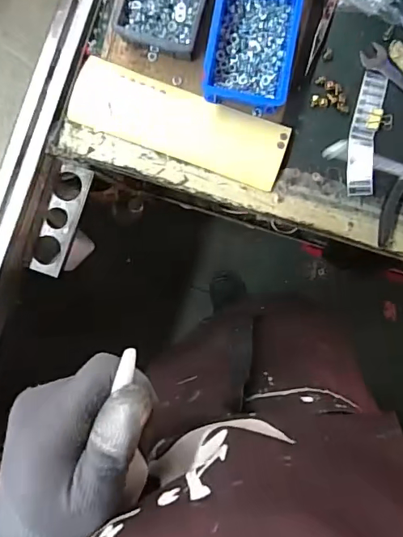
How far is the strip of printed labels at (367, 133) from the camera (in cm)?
57.7
